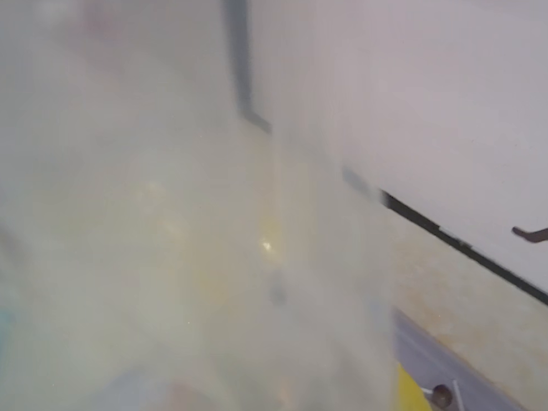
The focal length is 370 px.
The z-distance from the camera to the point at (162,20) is 0.55 m.
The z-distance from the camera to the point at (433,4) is 0.38 m.
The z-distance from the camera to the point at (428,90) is 0.41 m.
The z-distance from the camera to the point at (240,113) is 0.67 m.
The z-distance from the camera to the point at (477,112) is 0.37 m.
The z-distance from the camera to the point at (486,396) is 0.27 m.
